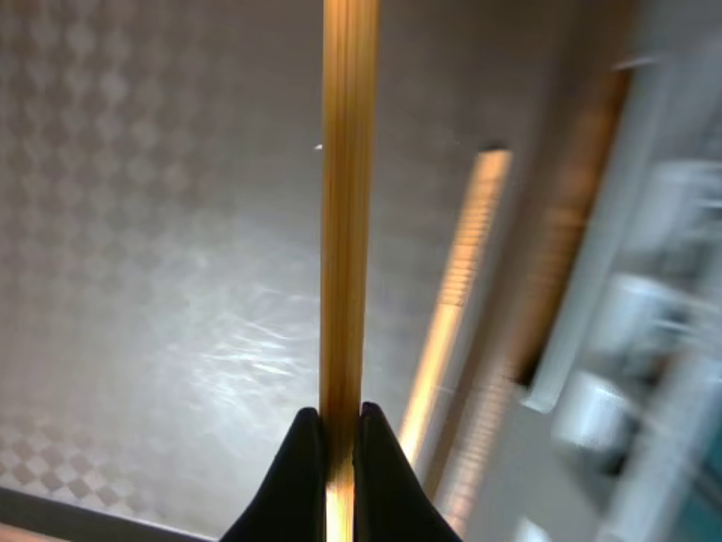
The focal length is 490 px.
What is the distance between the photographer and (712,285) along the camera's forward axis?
0.501ft

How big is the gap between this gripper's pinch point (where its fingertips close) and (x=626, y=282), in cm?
13.7

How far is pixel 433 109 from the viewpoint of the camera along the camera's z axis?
0.215 m

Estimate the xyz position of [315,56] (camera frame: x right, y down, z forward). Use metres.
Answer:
(-0.020, -0.093, 0.210)

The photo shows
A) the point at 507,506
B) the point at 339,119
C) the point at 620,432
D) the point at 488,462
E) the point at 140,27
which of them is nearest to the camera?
the point at 339,119

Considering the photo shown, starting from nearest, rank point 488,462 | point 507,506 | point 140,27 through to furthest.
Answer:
point 140,27 < point 507,506 < point 488,462

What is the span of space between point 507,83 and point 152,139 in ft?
0.527

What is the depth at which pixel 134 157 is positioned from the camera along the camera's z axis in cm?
22.3

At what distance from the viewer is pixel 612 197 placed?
19.6cm

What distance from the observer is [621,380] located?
0.600 ft

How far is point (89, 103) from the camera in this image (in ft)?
0.712

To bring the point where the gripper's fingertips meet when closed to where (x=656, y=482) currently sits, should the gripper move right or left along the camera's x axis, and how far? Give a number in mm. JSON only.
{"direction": "right", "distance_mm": 96}

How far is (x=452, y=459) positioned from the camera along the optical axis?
258 millimetres

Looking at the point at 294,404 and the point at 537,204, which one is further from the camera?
the point at 294,404

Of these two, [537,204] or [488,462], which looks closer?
[537,204]

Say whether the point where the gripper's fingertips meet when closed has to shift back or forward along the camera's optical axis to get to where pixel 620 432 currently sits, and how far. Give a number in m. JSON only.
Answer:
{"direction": "forward", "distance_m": 0.082}

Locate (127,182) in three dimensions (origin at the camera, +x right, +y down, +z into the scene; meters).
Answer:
(-0.112, -0.042, 0.226)

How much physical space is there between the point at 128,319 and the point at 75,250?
4.3 cm

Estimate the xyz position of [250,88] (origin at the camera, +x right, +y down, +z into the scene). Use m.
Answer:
(-0.050, -0.082, 0.214)

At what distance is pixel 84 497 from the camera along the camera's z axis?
0.277m

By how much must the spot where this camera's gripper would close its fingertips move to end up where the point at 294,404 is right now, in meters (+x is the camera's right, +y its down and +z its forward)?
(-0.029, 0.035, 0.160)

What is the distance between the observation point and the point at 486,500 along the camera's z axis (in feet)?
0.829

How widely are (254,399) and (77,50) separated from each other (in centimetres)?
18.8

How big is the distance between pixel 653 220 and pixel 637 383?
0.057 meters

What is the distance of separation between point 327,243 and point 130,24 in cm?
18.9

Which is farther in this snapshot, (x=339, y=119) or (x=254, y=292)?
(x=254, y=292)

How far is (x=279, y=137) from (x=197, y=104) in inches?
1.57
